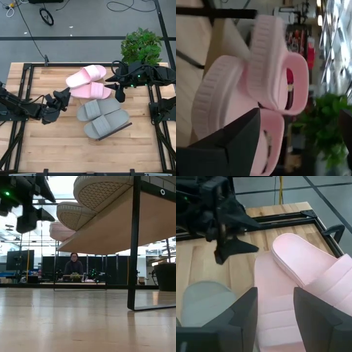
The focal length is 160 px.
Operator: whats the distance gripper tips -> the pink slides at pixel (267, 80)
Use a full sentence.
Robot: The distance from the fingertips to the pink slides at pixel (267, 80) is 0.049 meters.
